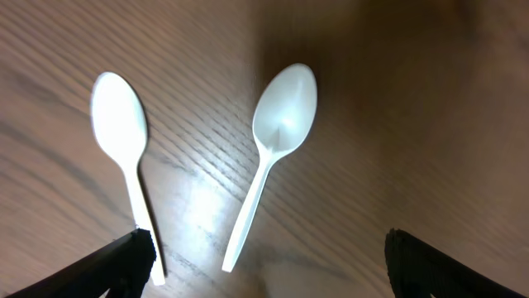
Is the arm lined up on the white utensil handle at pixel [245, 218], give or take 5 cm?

No

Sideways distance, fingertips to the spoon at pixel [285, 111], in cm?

1.3 cm right to line up with the spoon at pixel [285, 111].

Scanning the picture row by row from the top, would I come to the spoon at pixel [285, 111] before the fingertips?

Yes.

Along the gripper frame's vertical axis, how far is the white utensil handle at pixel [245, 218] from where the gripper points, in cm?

The TCP, moving up or down in the tool frame to center on the white utensil handle at pixel [245, 218], needs to go 6.6 cm down.

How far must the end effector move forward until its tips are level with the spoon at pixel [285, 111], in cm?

The spoon at pixel [285, 111] is 9.9 cm ahead.

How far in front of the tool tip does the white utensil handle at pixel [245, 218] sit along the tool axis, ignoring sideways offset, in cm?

9.0 cm more.

